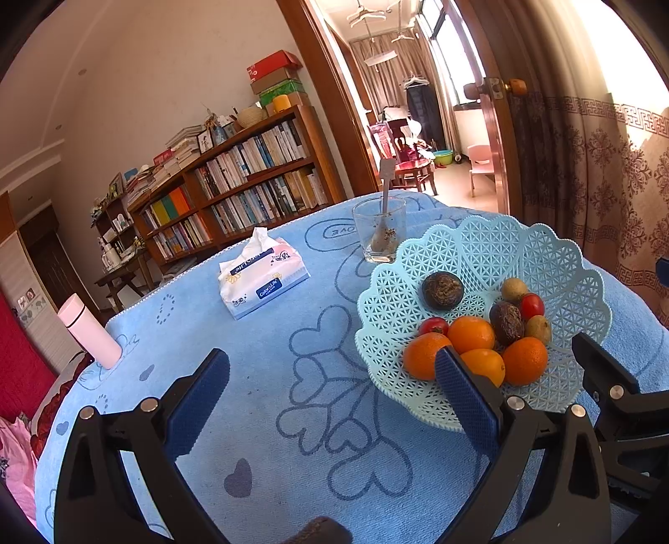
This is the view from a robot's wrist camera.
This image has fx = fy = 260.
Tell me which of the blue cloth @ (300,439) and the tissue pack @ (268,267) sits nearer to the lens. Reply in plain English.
The blue cloth is nearer the lens.

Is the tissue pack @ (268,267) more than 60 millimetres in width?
yes

